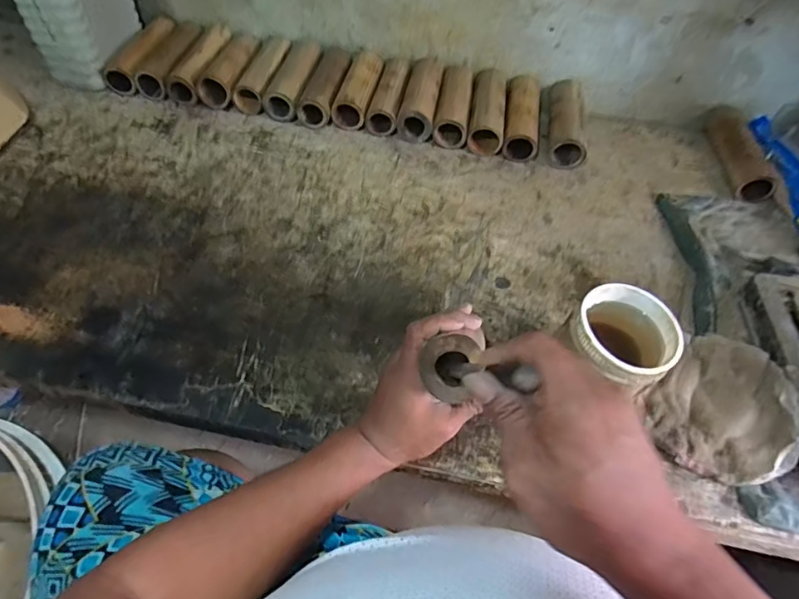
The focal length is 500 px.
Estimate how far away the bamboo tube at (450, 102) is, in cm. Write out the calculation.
Endpoints: (458, 65), (448, 149)
True span: about 14.3 cm
Span in the image = sqrt((458 - 448)^2 + (149 - 65)^2) = 85 px
Distance = focal length * true span / span in the image = 500 * 14.3 / 85 = 84.1 cm
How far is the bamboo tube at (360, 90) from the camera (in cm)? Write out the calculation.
Endpoints: (370, 51), (343, 129)
True span: about 14.0 cm
Span in the image = sqrt((370 - 343)^2 + (129 - 51)^2) = 83 px
Distance = focal length * true span / span in the image = 500 * 14.0 / 83 = 84.3 cm
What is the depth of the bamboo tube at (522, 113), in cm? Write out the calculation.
Endpoints: (527, 75), (519, 162)
True span: about 14.6 cm
Span in the image = sqrt((527 - 519)^2 + (162 - 75)^2) = 87 px
Distance = focal length * true span / span in the image = 500 * 14.6 / 87 = 83.9 cm
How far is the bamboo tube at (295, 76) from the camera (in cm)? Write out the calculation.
Endpoints: (307, 40), (273, 119)
True span: about 14.8 cm
Span in the image = sqrt((307 - 273)^2 + (119 - 40)^2) = 86 px
Distance = focal length * true span / span in the image = 500 * 14.8 / 86 = 86.0 cm
